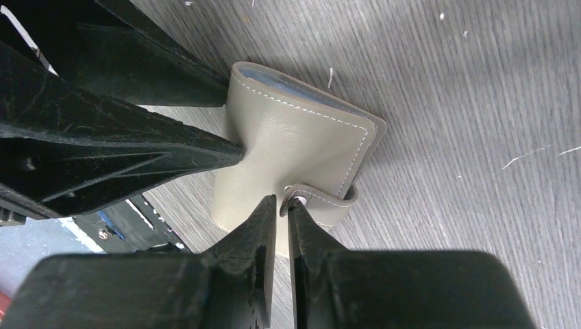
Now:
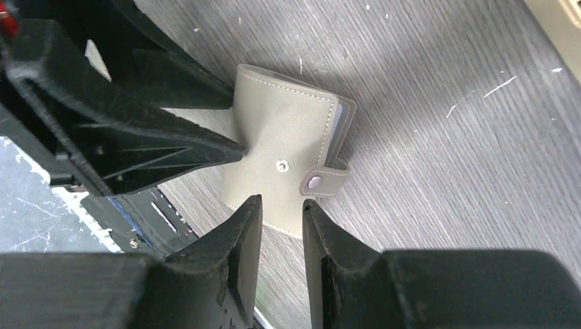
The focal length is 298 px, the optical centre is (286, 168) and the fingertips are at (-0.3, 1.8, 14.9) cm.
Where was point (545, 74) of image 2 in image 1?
out of view
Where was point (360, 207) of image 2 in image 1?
[370, 239]
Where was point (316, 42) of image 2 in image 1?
[357, 50]
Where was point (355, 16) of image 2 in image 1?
[421, 25]
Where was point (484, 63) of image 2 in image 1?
[575, 116]
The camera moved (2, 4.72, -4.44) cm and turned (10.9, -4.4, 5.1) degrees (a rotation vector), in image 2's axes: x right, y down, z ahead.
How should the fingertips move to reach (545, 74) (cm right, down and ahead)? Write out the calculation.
Match in image 1: out of view, so can't triangulate
Depth by eye ≈ 15.4 cm
Right of the camera ≈ 13.6 cm
Down from the camera ≈ -4.9 cm
Offset = (right, down, depth) - fingertips = (13.6, -4.9, 15.4) - (-0.3, 1.8, 14.9) = (13.9, -6.7, 0.5) cm
Would closing now pinch that exact spot? no
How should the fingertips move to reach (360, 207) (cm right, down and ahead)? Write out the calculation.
Match in image 1: (370, 239)
Lens distortion: small
With the camera's turn undone = (370, 239) rotated by (-10.9, 4.4, -5.1) degrees = (411, 296)
Parallax in y = 296 - 207 = 89 px
Pixels from centre = 296 - 168 = 128 px
Depth = (focal length × move down - pixels from centre × move ahead) / parallax = (298 × 4.72 - 128 × (-4.44)) / 89 = (1406.56 - (-568.32)) / 89 = 1974.88 / 89 = 22.2 cm
Right of the camera = (x - centre x) × depth / focal length = (360 - 286) × 22.2 / 298 = 5.5 cm
Down from the camera = (y - centre y) × depth / focal length = (207 - 168) × 22.2 / 298 = 2.9 cm
Offset = (right, down, depth) - fingertips = (5.5, 2.9, 22.2) - (-0.3, 1.8, 14.9) = (5.8, 1.1, 7.3) cm
Would closing now pinch that exact spot? no
